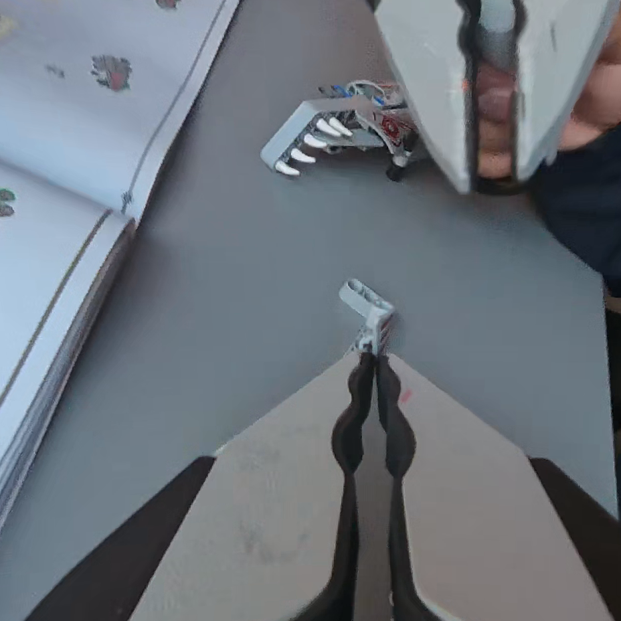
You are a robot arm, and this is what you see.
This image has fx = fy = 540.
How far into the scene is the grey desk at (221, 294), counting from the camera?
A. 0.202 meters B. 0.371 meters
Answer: A
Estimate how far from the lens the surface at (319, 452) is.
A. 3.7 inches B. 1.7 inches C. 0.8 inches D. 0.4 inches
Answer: A
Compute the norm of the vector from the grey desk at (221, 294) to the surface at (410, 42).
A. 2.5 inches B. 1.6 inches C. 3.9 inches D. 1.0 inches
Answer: C
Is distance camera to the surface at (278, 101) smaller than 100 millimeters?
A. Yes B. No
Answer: B
